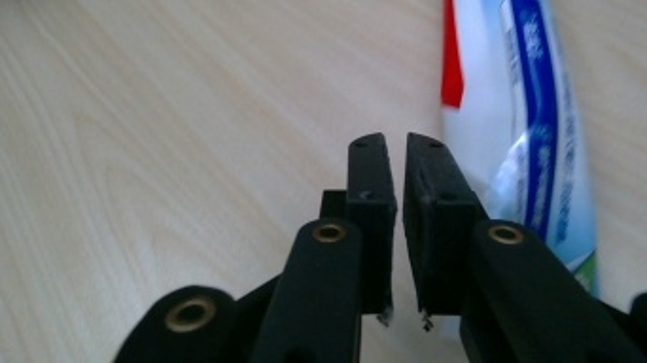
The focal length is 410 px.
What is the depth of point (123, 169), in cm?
18.2
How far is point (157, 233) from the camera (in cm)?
16.3
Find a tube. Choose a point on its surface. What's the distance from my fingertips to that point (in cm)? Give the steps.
Where the fingertips would meet: at (385, 159), depth ≈ 11.2 cm
Tube: at (521, 80), depth ≈ 13.7 cm
Forward = object depth − fingertip depth = 13.7 − 11.2 = 2.5 cm
Right of the fingertips ≈ 4.7 cm
Down from the fingertips ≈ -2.5 cm
Distance = √(forward² + right² + down²) = √(2.5² + 4.7² + (-2.5)²) = 5.9 cm
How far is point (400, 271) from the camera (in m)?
0.129
